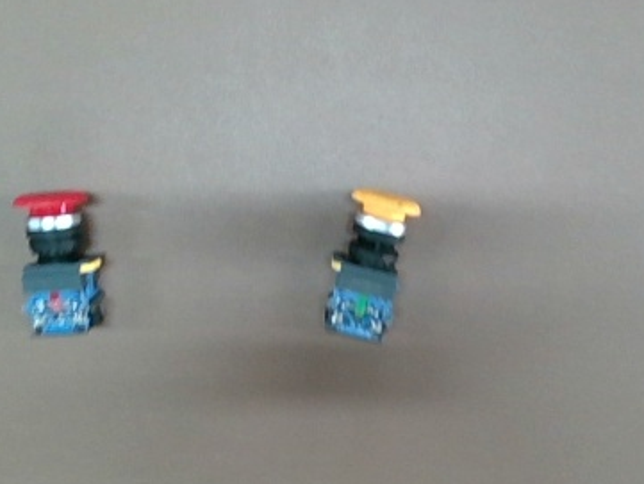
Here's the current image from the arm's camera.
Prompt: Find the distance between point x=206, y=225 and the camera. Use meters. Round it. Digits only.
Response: 0.40

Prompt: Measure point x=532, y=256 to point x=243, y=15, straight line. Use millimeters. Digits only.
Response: 216

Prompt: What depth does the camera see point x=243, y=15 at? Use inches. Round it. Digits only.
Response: 15

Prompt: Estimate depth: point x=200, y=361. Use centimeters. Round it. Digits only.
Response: 41

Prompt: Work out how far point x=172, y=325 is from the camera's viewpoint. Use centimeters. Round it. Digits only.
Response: 41

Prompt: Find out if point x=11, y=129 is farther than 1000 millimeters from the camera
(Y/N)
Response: N.

